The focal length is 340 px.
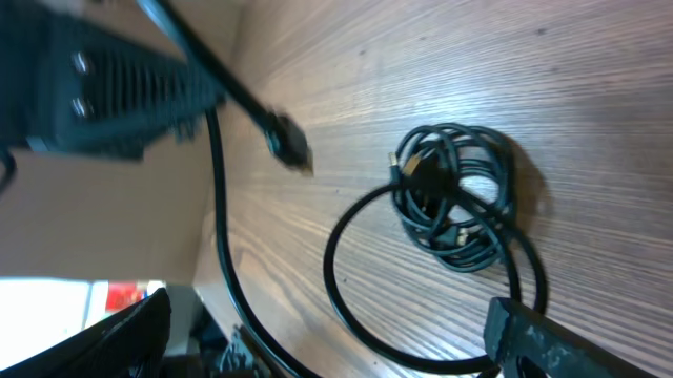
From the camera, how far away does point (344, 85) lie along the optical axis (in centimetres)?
45.3

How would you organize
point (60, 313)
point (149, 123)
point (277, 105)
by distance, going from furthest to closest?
point (60, 313), point (277, 105), point (149, 123)

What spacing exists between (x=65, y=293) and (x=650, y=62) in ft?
7.983

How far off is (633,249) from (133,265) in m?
0.968

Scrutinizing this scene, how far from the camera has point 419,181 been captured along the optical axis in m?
0.266

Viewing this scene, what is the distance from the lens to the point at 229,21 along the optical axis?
36.88 inches

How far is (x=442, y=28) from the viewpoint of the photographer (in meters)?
0.325

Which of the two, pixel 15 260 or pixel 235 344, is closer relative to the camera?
pixel 235 344

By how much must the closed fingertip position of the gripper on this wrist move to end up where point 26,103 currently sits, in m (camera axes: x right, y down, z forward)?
(-0.135, -0.072, 0.054)

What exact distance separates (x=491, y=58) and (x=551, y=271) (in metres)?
0.171

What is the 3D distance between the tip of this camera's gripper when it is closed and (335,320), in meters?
0.322

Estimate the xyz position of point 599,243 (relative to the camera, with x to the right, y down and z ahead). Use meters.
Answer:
(0.158, 0.032, 0.199)

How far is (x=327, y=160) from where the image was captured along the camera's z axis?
1.508 feet

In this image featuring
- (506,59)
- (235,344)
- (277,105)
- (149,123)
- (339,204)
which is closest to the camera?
(149,123)

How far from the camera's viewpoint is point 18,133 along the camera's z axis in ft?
0.495

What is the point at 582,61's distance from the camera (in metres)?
0.221

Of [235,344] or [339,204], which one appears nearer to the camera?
[339,204]

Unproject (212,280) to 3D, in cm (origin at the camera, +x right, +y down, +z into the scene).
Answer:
(-28.1, 21.7, 79.6)

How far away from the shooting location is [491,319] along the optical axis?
0.097m

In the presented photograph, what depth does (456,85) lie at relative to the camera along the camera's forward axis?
30.2cm

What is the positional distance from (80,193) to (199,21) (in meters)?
0.524

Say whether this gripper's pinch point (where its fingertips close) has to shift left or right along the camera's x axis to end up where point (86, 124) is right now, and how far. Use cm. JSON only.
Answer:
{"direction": "left", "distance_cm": 11.3}

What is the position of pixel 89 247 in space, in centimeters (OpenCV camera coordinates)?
(-57.9, 14.1, 80.5)

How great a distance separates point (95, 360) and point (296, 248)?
0.434 metres

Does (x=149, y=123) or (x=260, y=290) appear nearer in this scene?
(x=149, y=123)

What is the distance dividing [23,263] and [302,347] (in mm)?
704

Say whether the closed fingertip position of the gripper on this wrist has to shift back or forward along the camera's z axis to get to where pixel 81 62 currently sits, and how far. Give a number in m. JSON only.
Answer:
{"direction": "forward", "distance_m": 0.057}
